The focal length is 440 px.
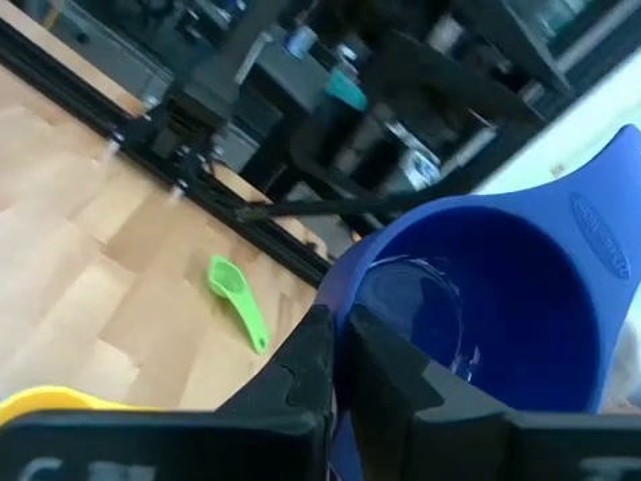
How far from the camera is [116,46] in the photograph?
8.496 ft

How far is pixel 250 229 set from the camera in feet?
2.252

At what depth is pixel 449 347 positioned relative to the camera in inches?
6.12

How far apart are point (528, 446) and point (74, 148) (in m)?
0.621

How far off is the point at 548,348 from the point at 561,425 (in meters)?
0.120

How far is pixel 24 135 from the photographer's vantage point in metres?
0.495

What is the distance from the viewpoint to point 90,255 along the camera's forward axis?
0.443 meters

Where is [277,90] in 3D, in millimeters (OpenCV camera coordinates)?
(-101, -346, 1003)

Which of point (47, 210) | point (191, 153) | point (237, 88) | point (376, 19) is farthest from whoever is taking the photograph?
point (191, 153)

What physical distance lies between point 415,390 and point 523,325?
0.324 feet

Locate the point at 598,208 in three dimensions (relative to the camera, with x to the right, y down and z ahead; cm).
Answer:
(9.1, -1.0, 14.7)

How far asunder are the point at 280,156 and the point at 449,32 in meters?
0.849

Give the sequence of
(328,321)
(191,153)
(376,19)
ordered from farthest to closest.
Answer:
1. (191,153)
2. (376,19)
3. (328,321)

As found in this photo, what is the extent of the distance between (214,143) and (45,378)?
0.465 m

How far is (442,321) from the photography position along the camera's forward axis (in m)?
0.156

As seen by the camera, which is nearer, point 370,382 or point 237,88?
point 370,382

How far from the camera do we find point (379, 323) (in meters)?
0.094

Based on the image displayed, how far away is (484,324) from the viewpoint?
154 mm

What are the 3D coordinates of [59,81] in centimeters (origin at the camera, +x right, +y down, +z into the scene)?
(-36.8, -22.5, 59.0)

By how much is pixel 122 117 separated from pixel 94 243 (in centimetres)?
26.7

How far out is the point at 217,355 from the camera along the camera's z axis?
47.3 cm

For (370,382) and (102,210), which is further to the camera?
(102,210)

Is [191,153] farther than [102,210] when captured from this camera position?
Yes
